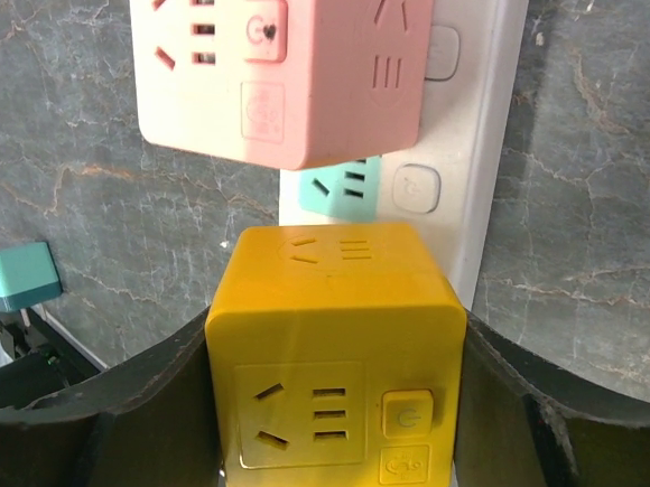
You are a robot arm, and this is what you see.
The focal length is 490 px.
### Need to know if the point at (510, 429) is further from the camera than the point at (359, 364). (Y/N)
N

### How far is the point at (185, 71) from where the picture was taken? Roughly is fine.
Depth: 121mm.

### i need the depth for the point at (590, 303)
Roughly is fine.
It's about 166mm away.

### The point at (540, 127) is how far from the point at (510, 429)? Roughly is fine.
I'd say 114mm.

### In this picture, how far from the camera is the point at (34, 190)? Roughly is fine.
Somewhere near 370mm.

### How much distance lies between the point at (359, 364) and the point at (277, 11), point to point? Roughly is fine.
Close to 77mm.

